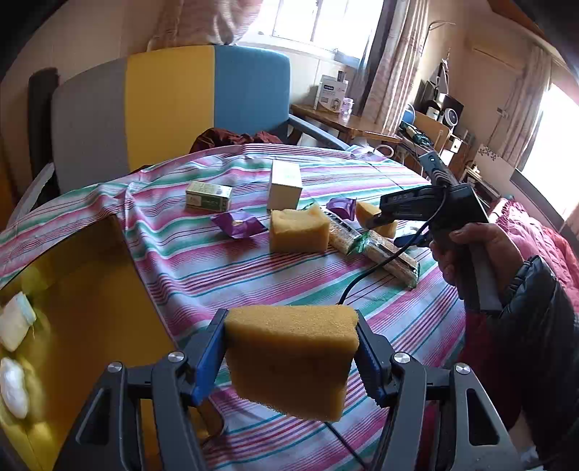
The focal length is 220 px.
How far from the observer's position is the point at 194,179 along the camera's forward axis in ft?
1.258

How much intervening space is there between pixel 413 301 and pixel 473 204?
164 millimetres

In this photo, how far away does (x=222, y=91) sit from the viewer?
717mm

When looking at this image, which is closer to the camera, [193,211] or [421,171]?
[193,211]

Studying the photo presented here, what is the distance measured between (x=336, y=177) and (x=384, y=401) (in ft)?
1.688

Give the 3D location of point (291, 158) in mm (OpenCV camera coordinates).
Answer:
(10, -234, 514)

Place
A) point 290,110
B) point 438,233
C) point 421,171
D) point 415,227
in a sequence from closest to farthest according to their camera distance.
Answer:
point 438,233
point 415,227
point 290,110
point 421,171

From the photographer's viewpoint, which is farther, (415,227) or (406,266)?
(415,227)

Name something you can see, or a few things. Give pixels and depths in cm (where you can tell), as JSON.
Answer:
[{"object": "yellow bin", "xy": [83, 326]}, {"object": "small green box", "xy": [209, 196], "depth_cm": 31.5}, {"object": "yellow sponge", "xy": [290, 359], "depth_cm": 9.2}]

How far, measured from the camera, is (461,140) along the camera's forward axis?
5.212ft

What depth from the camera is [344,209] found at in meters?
0.351

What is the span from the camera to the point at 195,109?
71.0 cm

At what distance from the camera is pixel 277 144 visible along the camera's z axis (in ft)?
1.714

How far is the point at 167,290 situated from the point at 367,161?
2.285 ft

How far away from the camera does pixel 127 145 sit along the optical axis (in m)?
0.639

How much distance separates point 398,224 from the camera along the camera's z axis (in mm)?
420

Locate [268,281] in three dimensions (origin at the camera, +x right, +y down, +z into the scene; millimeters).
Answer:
(-23, 33, 262)

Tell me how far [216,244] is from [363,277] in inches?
8.06
